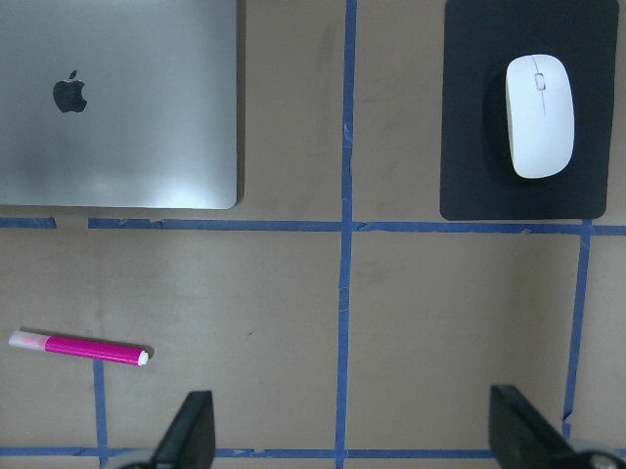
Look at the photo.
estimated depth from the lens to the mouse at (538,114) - 41 centimetres
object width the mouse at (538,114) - 6 centimetres
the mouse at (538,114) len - 11 centimetres
